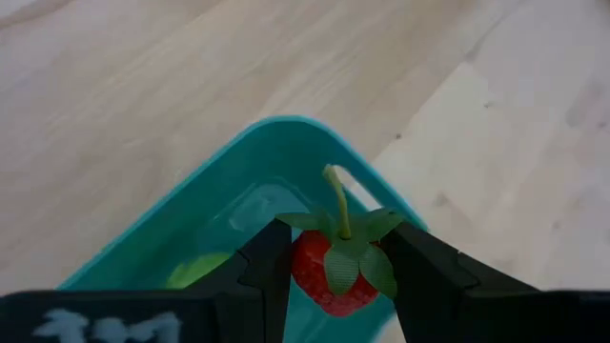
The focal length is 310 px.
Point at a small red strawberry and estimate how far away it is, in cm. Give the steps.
Position in the image: (341, 266)
Edge pixels: (312, 214), (394, 296)
Size in pixels = √((394 - 312)² + (296 - 214)²) = 116 px
True size ≈ 3.4 cm
Distance = focal length × true size / size in pixels = 310 × 3.4 / 116 = 9.1 cm
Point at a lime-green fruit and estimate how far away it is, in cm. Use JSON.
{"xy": [192, 270], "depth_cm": 15.1}
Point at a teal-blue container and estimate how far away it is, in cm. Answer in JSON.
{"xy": [259, 181], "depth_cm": 16.7}
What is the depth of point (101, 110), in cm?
16.2
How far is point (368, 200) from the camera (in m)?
0.187
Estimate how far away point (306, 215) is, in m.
0.102
